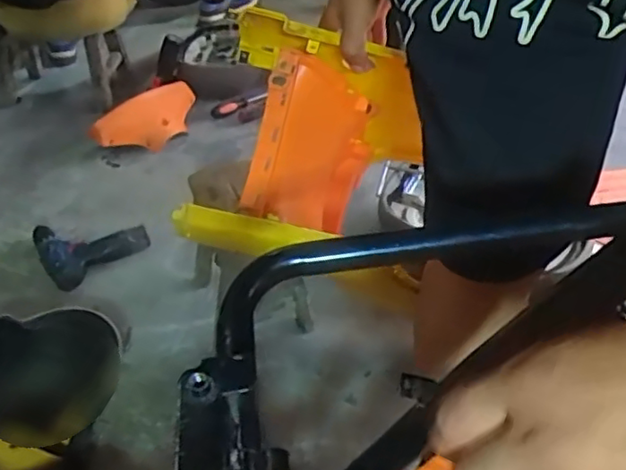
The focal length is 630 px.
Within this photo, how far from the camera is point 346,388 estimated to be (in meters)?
0.996

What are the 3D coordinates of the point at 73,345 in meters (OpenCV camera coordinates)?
(-0.375, 0.171, 0.997)

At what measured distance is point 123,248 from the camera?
48.89 inches

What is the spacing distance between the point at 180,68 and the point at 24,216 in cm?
62.8

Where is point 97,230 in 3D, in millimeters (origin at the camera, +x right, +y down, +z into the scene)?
(-435, -11, 1262)

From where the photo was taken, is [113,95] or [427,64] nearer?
[427,64]

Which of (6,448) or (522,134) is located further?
(6,448)

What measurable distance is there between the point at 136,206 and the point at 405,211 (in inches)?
22.47

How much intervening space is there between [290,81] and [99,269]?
26.20 inches

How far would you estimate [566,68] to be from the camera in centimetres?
44.5

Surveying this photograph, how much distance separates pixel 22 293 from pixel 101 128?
21.06 inches

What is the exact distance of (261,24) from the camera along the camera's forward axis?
0.725 m

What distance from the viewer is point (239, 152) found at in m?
1.473

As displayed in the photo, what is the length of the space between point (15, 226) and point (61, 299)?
0.864ft

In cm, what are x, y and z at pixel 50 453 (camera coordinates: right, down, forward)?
(-33.2, 27.3, 81.4)

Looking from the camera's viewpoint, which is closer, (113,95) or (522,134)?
(522,134)

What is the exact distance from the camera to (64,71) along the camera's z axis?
77.45 inches

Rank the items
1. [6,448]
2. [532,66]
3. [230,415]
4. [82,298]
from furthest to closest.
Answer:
[82,298] → [6,448] → [532,66] → [230,415]

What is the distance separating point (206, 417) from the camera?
26.0 cm

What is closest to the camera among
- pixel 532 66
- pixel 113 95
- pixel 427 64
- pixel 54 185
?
pixel 532 66

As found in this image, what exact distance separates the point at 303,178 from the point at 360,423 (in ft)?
1.358

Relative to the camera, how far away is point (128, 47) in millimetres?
1880

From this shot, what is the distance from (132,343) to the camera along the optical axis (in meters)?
1.068
